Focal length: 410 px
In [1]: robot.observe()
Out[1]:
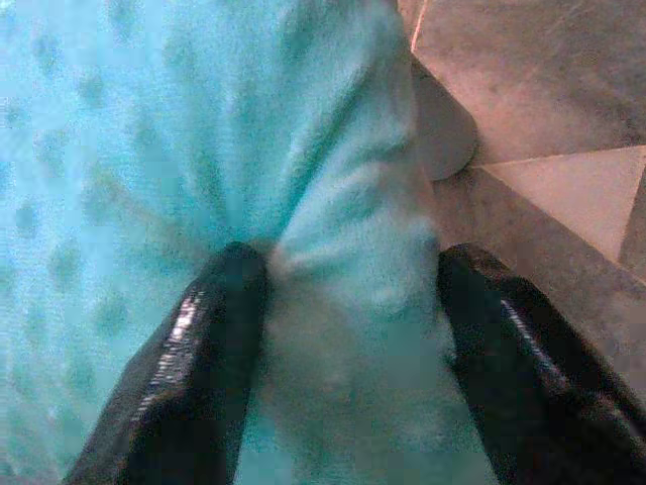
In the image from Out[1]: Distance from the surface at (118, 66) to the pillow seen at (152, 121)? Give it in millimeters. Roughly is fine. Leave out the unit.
17
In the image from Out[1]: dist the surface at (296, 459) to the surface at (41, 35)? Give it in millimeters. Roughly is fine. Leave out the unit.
137
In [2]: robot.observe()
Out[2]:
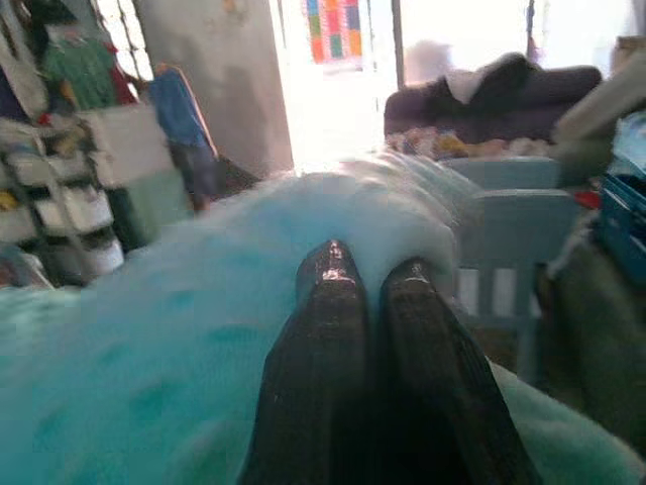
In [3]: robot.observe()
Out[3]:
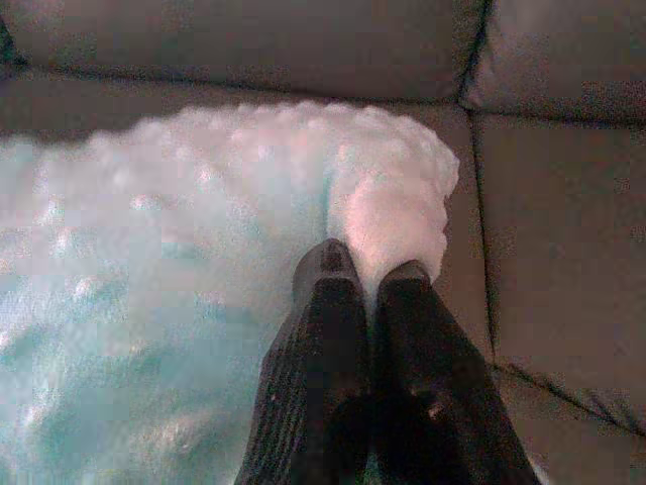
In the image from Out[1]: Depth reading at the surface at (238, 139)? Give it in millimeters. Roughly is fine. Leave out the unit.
95
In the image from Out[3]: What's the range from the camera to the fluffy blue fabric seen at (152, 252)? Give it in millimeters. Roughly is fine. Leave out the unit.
98
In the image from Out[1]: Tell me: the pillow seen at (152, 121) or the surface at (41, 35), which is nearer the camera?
pillow seen at (152, 121)
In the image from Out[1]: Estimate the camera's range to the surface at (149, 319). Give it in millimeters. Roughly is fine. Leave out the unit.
95
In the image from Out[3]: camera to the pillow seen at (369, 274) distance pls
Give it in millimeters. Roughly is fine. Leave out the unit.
81
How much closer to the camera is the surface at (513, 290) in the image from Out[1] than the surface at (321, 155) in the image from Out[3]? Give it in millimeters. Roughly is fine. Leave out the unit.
39
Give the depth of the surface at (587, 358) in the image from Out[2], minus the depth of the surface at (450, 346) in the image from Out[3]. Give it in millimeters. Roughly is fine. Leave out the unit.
817
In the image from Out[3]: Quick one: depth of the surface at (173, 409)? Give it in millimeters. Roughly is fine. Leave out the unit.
77
